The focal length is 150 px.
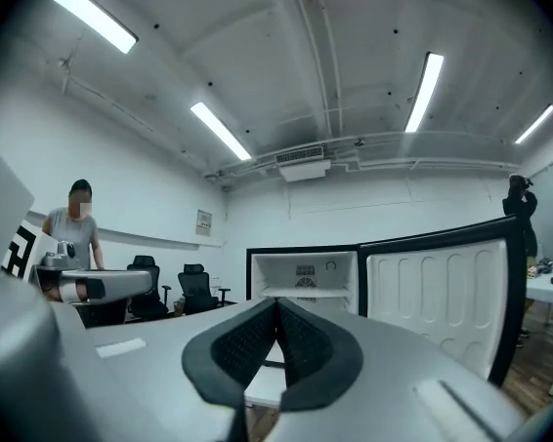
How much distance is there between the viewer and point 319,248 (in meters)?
0.499

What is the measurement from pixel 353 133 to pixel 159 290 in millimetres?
4726

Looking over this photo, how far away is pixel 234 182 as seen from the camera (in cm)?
386.8

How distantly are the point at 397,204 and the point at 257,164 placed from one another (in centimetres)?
302.9

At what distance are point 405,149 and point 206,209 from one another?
4534 mm

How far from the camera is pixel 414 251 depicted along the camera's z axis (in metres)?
0.262

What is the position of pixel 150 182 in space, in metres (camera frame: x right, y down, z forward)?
(-2.170, -0.678, 2.089)

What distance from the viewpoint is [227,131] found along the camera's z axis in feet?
5.841

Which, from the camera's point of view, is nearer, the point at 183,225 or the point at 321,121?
the point at 321,121

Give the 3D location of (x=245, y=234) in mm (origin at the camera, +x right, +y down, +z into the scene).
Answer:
(-743, 327, 3504)

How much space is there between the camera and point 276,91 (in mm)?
1766

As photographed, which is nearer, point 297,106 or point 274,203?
point 297,106

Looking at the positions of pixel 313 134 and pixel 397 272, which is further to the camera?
pixel 313 134

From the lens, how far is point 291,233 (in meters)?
3.111

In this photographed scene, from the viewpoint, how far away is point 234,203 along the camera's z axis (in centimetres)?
379.7

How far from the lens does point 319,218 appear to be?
9.737 feet

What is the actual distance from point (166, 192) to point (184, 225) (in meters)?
0.732
